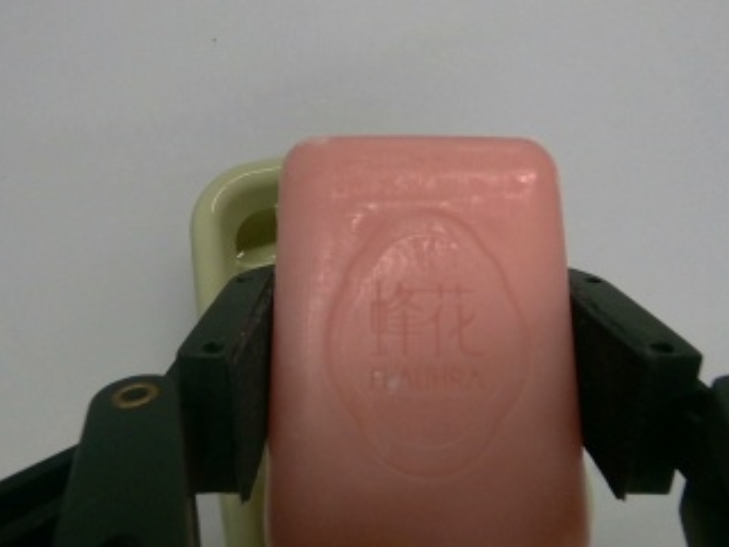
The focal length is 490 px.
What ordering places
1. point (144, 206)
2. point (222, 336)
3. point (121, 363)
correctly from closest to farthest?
point (222, 336) < point (121, 363) < point (144, 206)

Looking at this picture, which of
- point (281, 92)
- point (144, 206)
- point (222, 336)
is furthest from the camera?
point (281, 92)

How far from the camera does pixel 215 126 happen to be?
185 mm

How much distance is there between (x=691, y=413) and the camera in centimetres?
6.8

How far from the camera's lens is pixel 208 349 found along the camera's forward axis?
7.0cm

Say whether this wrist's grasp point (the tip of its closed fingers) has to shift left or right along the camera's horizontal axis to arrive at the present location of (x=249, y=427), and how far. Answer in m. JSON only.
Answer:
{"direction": "left", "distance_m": 0.026}

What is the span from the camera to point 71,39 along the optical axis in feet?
0.651

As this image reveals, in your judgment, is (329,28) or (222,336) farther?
(329,28)

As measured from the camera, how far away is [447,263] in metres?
0.080

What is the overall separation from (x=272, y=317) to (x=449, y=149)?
0.042 meters

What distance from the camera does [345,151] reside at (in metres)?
0.085

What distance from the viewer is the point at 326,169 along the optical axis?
8.4cm

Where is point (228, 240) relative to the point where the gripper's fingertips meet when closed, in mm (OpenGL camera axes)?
(-48, 16, -28)

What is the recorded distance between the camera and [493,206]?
0.083m

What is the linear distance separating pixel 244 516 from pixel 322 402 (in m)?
0.035

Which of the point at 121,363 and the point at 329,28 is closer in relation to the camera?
the point at 121,363

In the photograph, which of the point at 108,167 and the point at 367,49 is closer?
the point at 108,167

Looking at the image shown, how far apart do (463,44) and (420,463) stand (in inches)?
7.17

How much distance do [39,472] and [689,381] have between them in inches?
3.42

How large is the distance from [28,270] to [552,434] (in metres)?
0.166

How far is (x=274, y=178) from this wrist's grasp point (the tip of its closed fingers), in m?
0.057

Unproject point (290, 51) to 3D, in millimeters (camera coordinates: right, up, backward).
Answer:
(-30, 91, -200)

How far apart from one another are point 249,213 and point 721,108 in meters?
0.189

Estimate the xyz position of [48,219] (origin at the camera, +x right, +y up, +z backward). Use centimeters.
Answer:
(-10.9, 1.9, -16.8)

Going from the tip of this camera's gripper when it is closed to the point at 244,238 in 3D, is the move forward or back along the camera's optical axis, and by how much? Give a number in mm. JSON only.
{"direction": "forward", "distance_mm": 39}

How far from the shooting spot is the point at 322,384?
0.253ft

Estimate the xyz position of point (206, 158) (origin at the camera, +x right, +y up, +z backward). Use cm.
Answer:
(-5.8, 4.2, -18.0)
